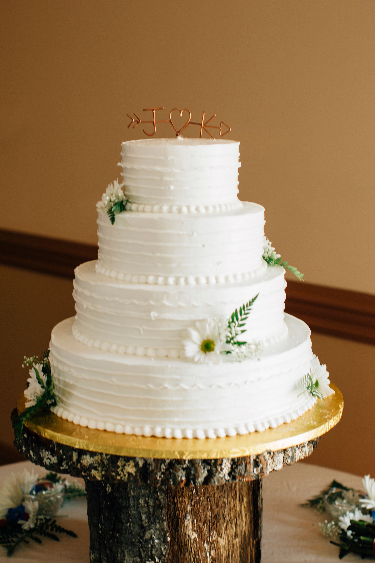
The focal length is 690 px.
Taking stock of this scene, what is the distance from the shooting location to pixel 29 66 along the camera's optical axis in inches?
168

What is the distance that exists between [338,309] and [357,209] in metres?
0.47

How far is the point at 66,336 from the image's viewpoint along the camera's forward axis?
6.97ft

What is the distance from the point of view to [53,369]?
213 centimetres

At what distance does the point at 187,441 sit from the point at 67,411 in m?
0.40

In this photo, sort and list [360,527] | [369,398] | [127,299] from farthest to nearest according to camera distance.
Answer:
1. [369,398]
2. [360,527]
3. [127,299]

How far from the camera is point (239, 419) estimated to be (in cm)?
190

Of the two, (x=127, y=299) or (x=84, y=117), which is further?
(x=84, y=117)

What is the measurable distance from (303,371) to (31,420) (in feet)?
2.71

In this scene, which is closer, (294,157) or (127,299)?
(127,299)

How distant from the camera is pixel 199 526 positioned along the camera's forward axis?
2058mm

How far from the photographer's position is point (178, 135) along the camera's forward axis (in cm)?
211

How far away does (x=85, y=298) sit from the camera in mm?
2033

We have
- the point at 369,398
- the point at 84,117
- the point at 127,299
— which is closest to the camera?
the point at 127,299

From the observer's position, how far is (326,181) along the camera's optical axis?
3.11m

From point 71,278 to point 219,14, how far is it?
179 centimetres

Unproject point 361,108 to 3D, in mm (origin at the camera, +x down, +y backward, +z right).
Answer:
(-739, -2950, 744)

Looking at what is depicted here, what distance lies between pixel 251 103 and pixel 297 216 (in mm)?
590

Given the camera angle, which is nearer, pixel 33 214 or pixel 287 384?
pixel 287 384

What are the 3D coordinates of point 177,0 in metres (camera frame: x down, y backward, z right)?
(-1.42, -3.51, -0.05)

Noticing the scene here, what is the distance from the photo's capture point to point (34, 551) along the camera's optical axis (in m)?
2.40

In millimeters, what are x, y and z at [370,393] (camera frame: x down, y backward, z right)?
(516, -3146, 842)

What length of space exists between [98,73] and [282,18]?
1234 mm
